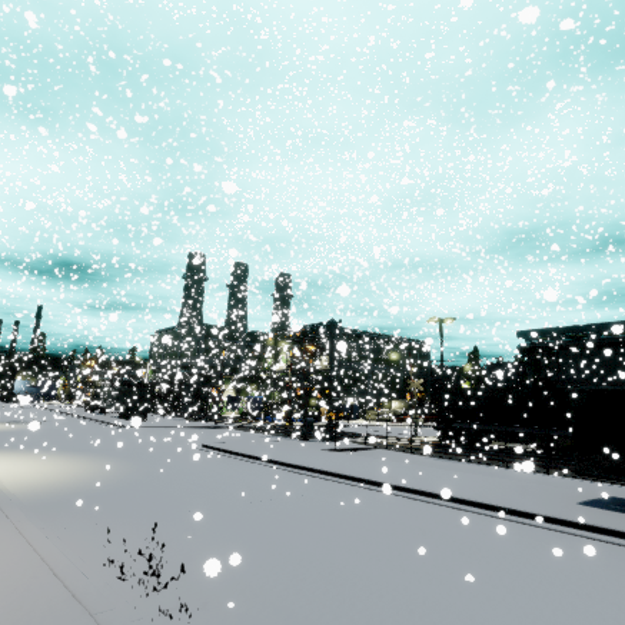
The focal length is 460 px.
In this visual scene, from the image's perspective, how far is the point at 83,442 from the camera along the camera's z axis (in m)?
28.7

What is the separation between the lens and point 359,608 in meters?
7.24

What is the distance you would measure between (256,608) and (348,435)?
33963 mm

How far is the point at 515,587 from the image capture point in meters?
8.37

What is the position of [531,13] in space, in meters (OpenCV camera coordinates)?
(1.78, -2.43, 3.69)

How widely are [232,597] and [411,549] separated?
4507 mm

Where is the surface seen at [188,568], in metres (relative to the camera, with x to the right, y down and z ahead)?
(-2.32, 4.76, 8.59)

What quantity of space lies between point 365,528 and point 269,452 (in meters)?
13.8

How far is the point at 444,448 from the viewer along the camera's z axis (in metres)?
29.9

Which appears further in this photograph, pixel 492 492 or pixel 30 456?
pixel 30 456

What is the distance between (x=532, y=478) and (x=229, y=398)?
165 feet

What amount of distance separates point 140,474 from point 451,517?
12.0m

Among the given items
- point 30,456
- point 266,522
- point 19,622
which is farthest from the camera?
point 30,456

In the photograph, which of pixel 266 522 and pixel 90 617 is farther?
pixel 266 522

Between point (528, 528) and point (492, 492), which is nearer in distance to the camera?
point (528, 528)

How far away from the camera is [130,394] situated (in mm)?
52947

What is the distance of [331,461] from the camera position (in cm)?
2250

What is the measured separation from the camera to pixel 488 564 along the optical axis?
9518mm

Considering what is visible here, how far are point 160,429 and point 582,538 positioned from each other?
36450mm

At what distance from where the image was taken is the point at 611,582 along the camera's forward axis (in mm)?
8785

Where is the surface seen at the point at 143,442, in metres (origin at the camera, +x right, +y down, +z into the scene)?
(-11.08, 8.52, 30.13)

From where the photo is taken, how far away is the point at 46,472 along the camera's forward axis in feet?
58.5

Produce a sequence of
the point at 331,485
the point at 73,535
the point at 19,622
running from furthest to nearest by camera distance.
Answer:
1. the point at 331,485
2. the point at 73,535
3. the point at 19,622
